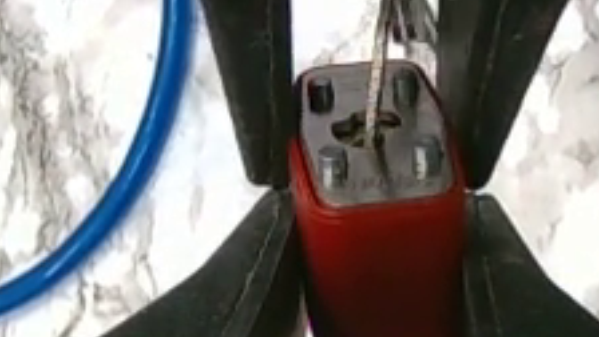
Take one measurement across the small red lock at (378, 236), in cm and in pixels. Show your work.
Actual size ≈ 1.8 cm
Opposite edges: (302, 243), (465, 229)
Apparent size = √((465 - 302)² + (243 - 229)²) = 164 px
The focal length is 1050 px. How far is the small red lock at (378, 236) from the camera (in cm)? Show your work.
Depth = focal length × actual size / apparent size = 1050 × 1.8 / 164 = 11.5 cm
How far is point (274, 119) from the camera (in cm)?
11.7
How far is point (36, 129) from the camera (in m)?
0.463
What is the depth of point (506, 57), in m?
0.112
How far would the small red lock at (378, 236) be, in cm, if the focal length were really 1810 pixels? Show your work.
Depth = focal length × actual size / apparent size = 1810 × 1.8 / 164 = 19.9 cm
